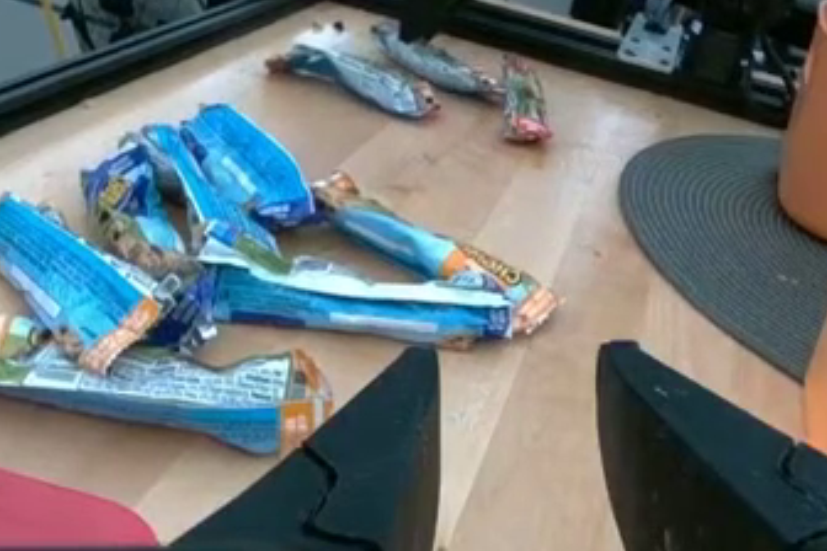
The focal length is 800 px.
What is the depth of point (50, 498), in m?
0.165
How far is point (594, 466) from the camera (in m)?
0.293
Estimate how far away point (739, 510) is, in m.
0.066
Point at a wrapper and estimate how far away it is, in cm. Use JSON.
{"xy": [429, 254], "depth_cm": 36.2}
